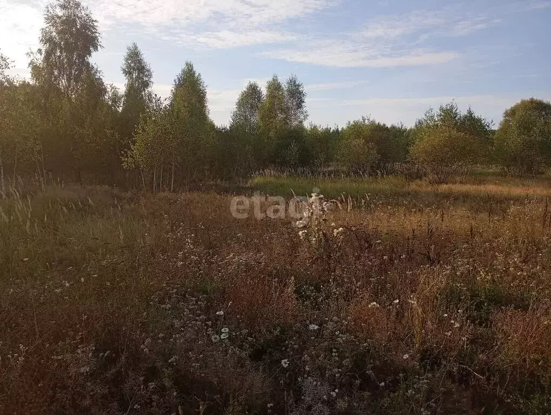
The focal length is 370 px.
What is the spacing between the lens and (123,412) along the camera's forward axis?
2.81 m

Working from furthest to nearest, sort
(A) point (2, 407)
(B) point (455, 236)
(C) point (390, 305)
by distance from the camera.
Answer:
(B) point (455, 236) > (C) point (390, 305) > (A) point (2, 407)

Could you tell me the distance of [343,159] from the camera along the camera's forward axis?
28562mm

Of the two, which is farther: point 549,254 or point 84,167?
point 84,167

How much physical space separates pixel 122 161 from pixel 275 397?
24.5 metres

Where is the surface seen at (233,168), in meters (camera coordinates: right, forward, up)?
(-3.36, 29.09, 3.06)

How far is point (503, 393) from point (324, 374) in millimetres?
1480

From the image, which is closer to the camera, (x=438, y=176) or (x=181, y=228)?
(x=181, y=228)

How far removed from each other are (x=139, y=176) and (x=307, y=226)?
69.6 feet

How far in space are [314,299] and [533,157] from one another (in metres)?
31.1

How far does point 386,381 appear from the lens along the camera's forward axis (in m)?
3.24

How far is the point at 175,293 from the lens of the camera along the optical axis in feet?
14.7

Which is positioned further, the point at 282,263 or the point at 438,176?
the point at 438,176

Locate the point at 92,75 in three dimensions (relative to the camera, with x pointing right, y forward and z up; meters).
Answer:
(-12.53, 25.19, 9.01)

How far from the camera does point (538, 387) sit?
3148 millimetres

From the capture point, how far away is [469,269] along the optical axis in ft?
16.7

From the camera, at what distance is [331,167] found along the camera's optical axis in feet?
102

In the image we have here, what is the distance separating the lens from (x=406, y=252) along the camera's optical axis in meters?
5.72

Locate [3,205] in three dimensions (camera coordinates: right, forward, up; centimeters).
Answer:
(-639, 863, 6)

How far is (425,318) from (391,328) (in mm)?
428

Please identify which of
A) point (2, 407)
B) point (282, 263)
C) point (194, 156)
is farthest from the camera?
point (194, 156)

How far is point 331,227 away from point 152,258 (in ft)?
10.1

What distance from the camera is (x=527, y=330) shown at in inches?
139
